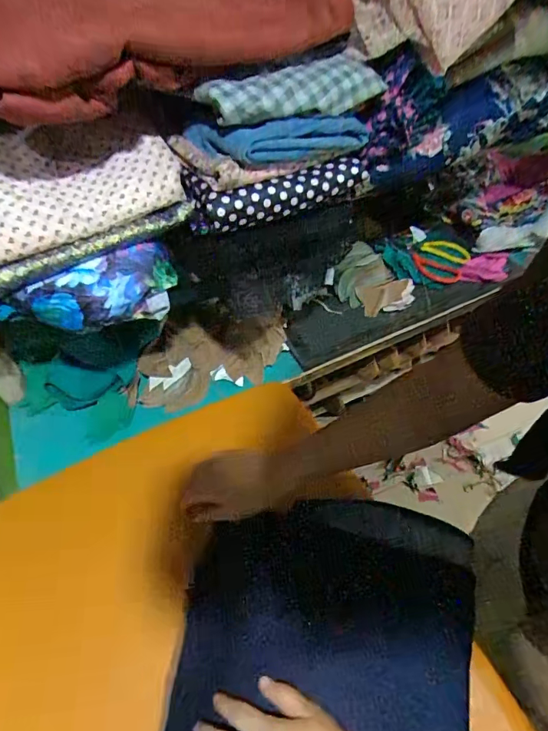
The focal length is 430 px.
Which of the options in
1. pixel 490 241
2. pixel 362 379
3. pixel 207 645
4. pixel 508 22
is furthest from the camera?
pixel 362 379

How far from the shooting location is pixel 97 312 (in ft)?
1.803

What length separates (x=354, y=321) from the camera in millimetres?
843

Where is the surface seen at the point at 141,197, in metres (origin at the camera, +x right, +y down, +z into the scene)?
(-0.162, -0.206, 0.533)

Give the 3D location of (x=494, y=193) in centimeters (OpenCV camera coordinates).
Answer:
(52.2, -40.8, 102.8)

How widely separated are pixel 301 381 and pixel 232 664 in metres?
0.485

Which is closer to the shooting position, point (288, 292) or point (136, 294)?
point (136, 294)

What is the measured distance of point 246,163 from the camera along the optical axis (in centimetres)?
51.3

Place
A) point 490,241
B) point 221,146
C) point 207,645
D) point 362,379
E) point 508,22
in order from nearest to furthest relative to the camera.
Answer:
point 207,645 < point 221,146 < point 508,22 < point 490,241 < point 362,379

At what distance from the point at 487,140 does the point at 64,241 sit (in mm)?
653

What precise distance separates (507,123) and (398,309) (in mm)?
342

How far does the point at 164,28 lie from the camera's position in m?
0.442

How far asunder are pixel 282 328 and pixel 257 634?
529mm

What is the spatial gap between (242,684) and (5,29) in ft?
2.423

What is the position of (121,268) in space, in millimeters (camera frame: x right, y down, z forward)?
(-192, -122, 548)

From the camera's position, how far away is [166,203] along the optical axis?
55.3 centimetres

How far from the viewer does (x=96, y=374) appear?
30.86 inches

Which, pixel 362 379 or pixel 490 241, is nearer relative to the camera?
pixel 490 241

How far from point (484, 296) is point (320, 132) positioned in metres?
0.513

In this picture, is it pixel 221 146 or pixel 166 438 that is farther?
pixel 166 438

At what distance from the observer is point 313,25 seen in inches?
21.83

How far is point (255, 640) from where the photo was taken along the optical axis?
42.4 cm

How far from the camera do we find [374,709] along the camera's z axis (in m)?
0.388
